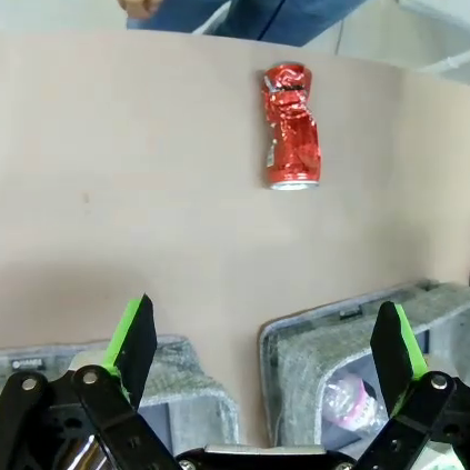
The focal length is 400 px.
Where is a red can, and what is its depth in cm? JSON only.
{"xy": [295, 151], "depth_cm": 38.6}
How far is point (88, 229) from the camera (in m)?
0.35
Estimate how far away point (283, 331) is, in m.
0.41
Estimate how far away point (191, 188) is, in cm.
39.4
